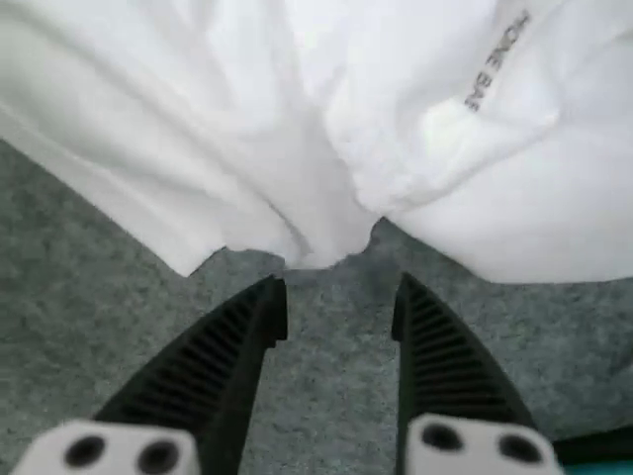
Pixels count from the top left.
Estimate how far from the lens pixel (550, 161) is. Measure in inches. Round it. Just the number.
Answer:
5
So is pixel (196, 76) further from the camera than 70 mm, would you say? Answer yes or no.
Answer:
Yes
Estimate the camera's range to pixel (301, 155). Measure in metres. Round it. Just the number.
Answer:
0.13
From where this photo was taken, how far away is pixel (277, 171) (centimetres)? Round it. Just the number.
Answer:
14
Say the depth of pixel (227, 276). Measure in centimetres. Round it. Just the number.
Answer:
16
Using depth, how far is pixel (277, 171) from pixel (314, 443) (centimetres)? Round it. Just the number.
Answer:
14
